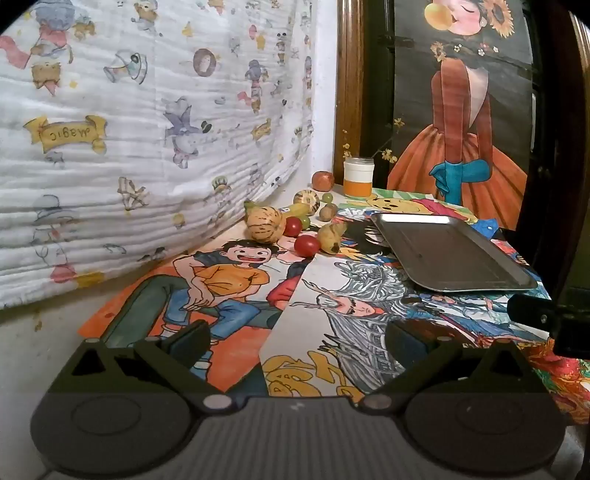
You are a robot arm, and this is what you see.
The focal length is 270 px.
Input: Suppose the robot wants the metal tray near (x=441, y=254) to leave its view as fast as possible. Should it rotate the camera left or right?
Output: left
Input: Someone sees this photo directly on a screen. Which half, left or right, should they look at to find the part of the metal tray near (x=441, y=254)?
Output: right
